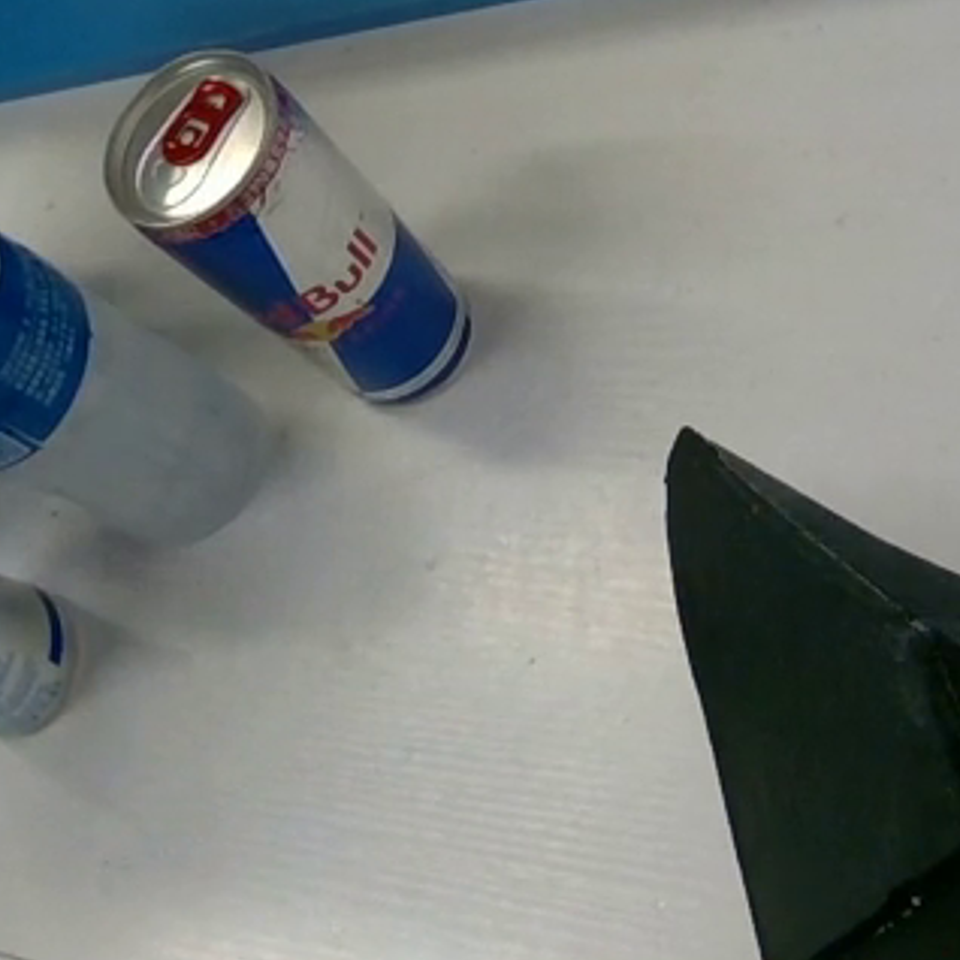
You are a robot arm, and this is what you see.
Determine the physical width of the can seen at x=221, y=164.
1.9 inches.

